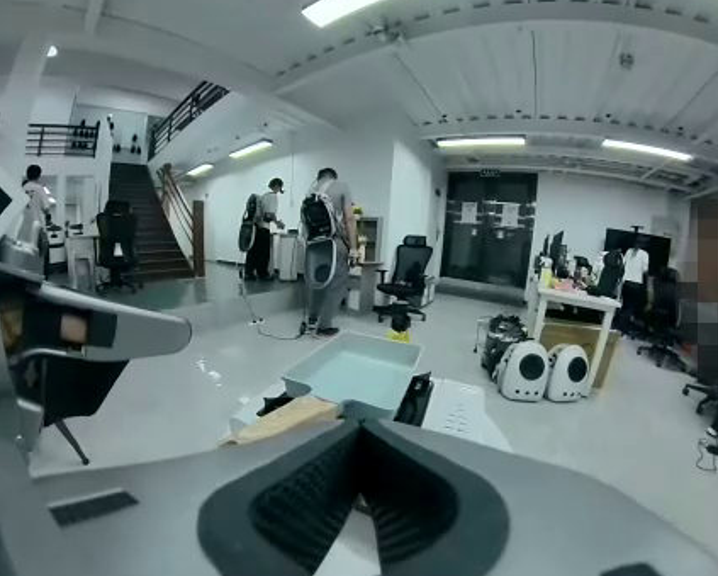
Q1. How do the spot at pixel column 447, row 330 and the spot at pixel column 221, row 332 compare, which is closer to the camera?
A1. the spot at pixel column 221, row 332

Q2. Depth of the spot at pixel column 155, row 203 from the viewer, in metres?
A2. about 4.75 metres

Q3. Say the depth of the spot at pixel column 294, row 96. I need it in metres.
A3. about 2.82 metres

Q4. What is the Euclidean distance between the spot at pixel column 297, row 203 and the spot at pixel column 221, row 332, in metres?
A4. about 2.50 metres

